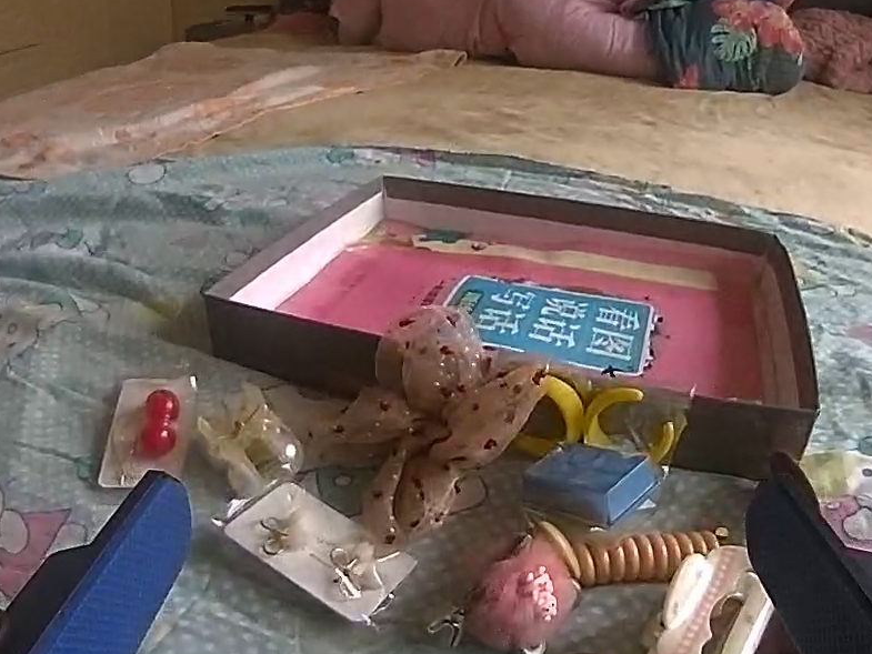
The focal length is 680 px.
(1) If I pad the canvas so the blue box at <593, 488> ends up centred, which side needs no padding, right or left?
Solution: left
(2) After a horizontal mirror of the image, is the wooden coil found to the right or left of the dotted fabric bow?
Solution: left
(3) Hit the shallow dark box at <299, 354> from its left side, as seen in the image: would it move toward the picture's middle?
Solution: yes
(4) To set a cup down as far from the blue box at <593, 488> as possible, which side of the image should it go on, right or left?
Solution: left
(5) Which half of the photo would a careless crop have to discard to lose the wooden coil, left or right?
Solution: right
